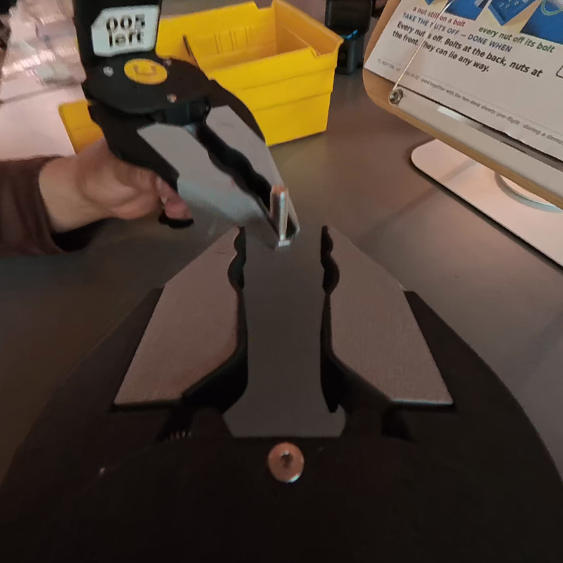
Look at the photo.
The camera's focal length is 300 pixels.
Say which is nearer to the lens: the yellow bin at 267,63 or the wooden stand at 477,143. Tell me briefly.
The wooden stand, I think.
Checking: how far is point 390,430 from my camera right now, in centimetres? Tell me briefly.
6.8 centimetres, roughly.
50 centimetres: is point 281,79 farther than that from the camera?
No
What is the depth value of point 95,305, in centimetres? Answer in a sentence.
The camera is 25.7 centimetres from point 95,305.
Let me know the depth of point 349,529. Use centimetres. Tell me briefly.
Looks like 4.6 centimetres.
What's the z-distance of point 88,411 from the camera, in centimetres? Answer in a sentence.
I'd say 6.3 centimetres.
